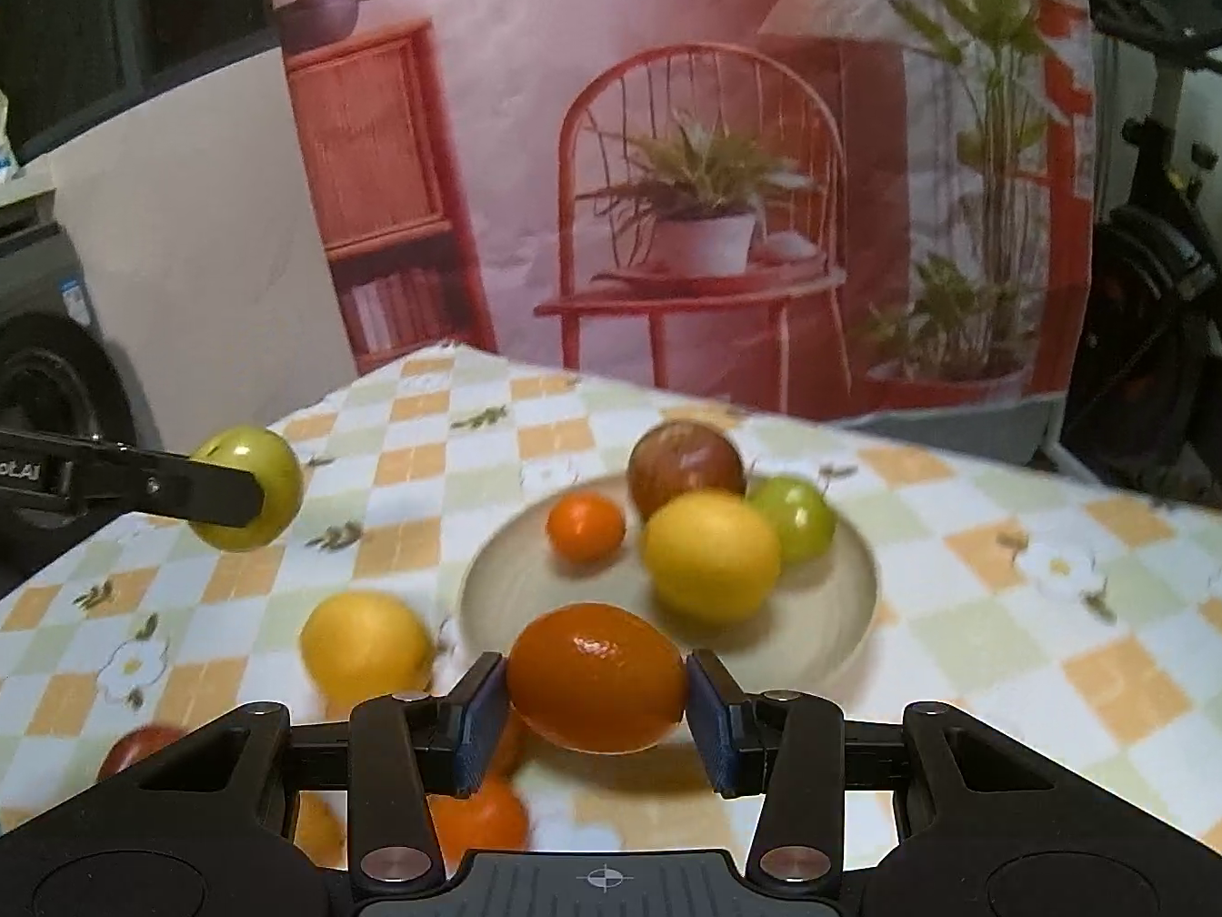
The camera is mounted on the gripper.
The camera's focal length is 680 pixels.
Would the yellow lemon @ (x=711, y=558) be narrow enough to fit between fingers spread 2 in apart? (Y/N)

N

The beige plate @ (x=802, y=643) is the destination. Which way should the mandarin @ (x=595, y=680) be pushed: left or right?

Right

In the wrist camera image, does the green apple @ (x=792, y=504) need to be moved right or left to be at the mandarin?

Left

